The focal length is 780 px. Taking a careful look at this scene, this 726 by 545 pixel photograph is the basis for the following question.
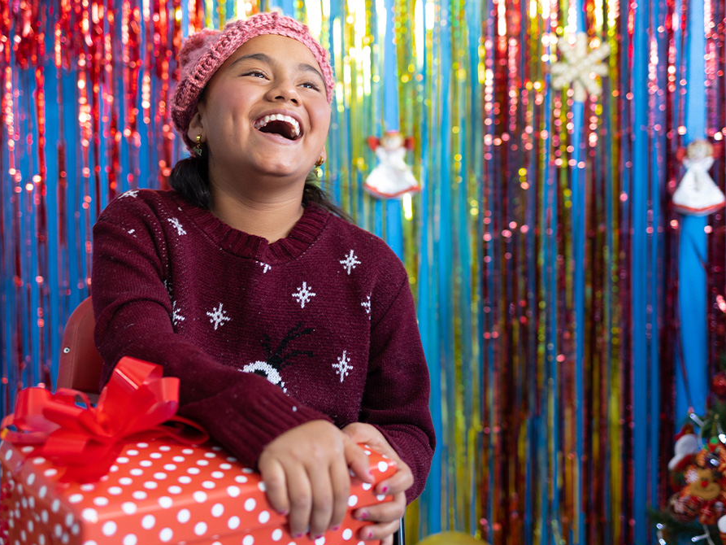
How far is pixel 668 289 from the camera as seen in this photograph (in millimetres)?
2448

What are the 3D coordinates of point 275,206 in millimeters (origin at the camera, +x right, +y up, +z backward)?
(-139, 105, -1230)

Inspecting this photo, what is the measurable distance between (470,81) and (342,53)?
0.44 meters

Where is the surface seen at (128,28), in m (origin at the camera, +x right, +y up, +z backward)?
(-0.76, 0.78, -2.52)

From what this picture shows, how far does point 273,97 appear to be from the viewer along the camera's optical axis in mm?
1165

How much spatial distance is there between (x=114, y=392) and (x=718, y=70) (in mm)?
2258

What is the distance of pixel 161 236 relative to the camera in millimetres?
1131

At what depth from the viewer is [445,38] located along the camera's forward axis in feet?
8.49

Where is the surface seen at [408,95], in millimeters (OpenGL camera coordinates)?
(153, 595, -2601)

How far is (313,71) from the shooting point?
1231 millimetres

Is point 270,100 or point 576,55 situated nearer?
point 270,100

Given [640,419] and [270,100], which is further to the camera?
[640,419]

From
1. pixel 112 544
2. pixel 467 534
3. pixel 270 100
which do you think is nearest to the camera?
pixel 112 544

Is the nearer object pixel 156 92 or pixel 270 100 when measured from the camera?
pixel 270 100

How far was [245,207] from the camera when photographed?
4.01ft

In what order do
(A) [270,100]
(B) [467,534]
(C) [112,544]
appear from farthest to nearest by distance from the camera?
(B) [467,534] > (A) [270,100] > (C) [112,544]

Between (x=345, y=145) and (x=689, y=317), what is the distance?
4.10 feet

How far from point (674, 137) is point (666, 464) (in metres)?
1.04

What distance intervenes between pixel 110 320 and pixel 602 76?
196 centimetres

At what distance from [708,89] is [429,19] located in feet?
3.02

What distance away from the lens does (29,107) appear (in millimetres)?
2411

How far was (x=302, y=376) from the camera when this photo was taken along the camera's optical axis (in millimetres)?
1121

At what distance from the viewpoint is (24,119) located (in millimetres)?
2410
